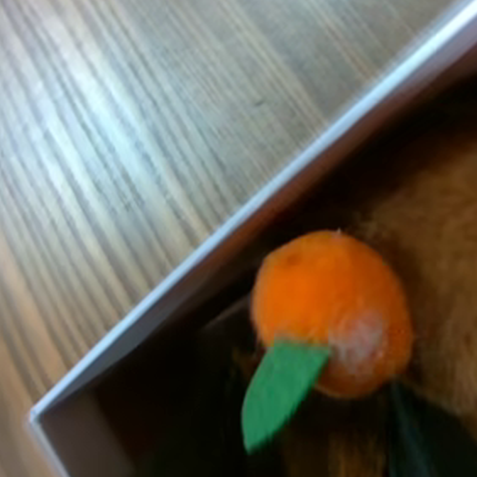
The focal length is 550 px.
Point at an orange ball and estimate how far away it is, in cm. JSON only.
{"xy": [330, 301], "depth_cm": 7.3}
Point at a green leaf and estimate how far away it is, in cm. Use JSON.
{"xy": [285, 378], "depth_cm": 7.1}
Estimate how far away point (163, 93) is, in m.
0.18
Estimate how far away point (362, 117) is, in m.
0.08
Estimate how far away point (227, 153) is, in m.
0.17
